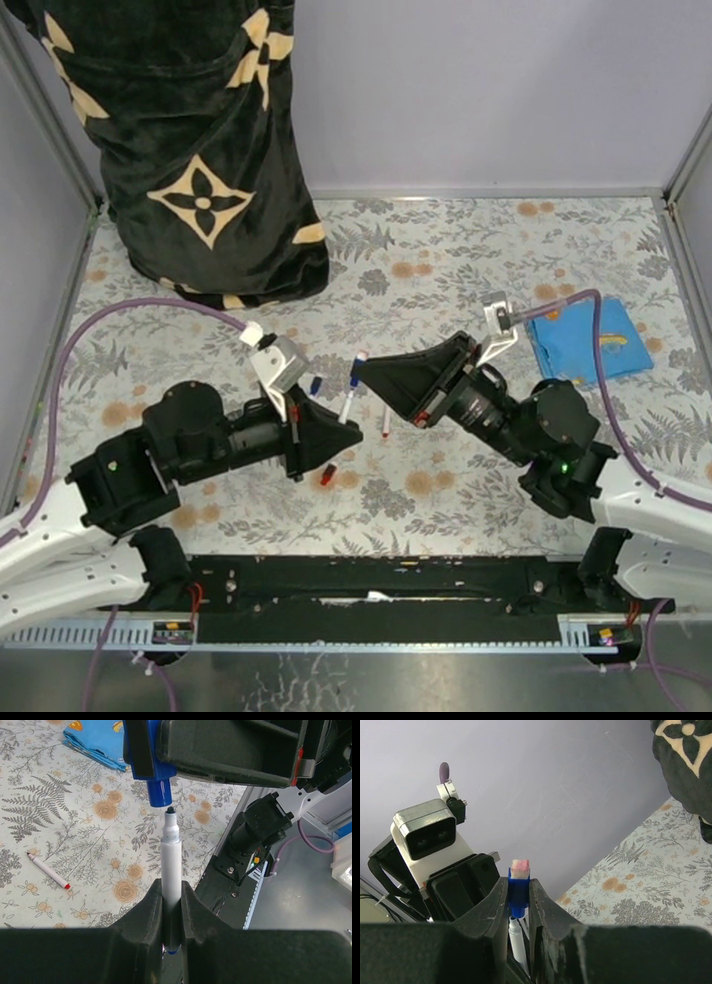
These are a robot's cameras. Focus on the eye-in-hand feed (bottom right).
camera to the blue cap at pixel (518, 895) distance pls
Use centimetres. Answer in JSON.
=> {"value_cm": 13.4}
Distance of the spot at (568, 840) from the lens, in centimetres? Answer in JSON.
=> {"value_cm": 77.1}
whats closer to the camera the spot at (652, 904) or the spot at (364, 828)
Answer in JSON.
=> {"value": "spot at (652, 904)"}
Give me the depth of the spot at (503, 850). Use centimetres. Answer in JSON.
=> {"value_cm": 73.5}
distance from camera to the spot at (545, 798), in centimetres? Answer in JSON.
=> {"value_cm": 72.3}
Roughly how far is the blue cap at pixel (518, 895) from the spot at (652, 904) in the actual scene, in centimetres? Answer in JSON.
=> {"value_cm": 45.8}
